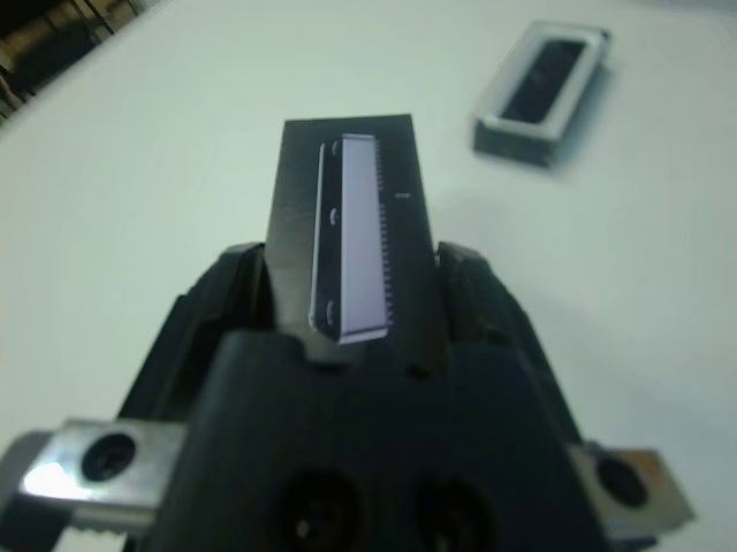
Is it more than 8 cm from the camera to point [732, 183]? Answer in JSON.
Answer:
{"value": true}
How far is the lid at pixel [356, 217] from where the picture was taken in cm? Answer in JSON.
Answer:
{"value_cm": 11}
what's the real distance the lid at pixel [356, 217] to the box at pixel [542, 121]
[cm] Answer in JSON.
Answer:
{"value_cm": 15}
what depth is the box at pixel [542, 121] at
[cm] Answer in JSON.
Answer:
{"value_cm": 19}
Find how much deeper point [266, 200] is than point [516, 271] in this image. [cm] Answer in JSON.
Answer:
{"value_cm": 7}
